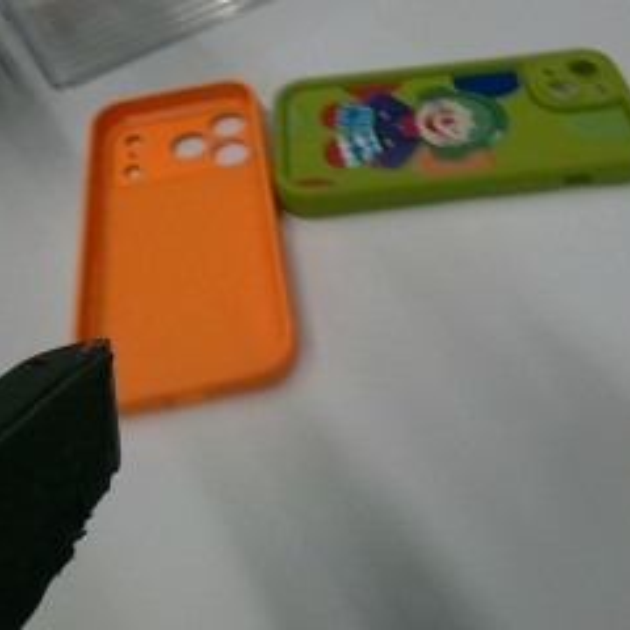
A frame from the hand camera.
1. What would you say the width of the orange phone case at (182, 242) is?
About 7.8 cm.
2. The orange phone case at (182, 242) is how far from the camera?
About 22.6 cm.
